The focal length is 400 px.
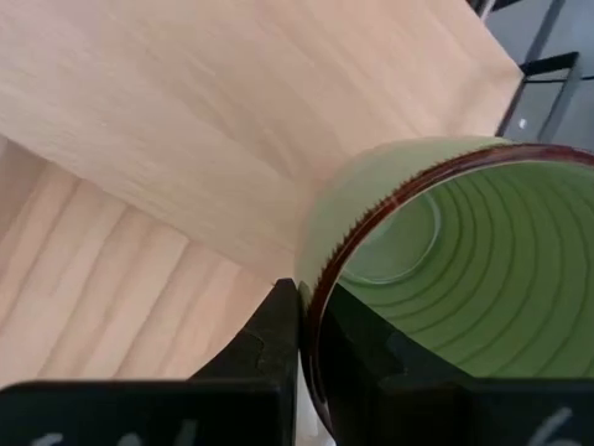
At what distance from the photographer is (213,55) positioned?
17.9 cm

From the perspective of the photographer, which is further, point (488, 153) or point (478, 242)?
point (478, 242)

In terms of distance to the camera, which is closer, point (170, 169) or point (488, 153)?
point (488, 153)

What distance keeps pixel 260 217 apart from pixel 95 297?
0.586 feet

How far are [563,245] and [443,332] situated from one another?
0.161 ft

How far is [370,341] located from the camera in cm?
7.0

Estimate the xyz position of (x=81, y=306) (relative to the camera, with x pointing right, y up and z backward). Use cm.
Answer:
(-16.5, -6.4, -29.3)

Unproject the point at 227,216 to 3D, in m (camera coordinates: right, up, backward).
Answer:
(-0.034, 0.003, -0.191)

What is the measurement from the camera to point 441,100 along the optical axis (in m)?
0.248

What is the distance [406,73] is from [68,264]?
0.266 metres

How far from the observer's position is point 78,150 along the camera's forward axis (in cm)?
15.7

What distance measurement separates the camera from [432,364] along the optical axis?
63mm

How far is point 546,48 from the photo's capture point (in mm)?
1809

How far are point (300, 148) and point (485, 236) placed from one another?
98 millimetres

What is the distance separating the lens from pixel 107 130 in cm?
16.1

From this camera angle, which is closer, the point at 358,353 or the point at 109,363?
the point at 358,353

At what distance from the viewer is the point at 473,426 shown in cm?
3.9
